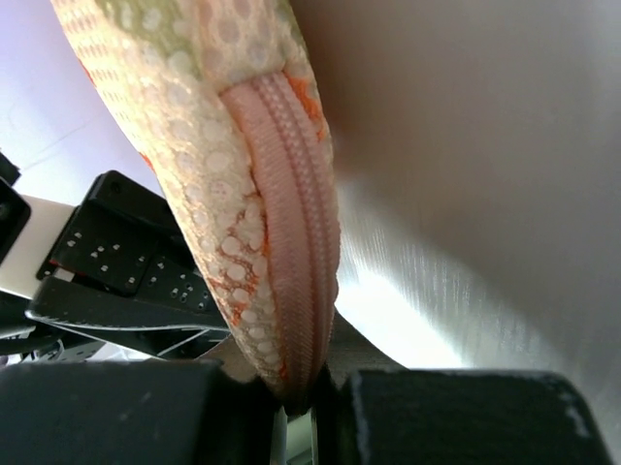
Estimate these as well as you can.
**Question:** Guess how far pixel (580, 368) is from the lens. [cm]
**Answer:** 7 cm

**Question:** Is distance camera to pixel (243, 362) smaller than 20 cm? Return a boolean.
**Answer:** true

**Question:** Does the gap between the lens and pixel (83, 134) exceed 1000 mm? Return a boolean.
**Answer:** false

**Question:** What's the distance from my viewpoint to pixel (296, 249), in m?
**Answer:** 0.08 m

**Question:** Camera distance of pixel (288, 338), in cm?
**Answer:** 8 cm

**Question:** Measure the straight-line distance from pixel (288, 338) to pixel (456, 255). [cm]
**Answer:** 5 cm

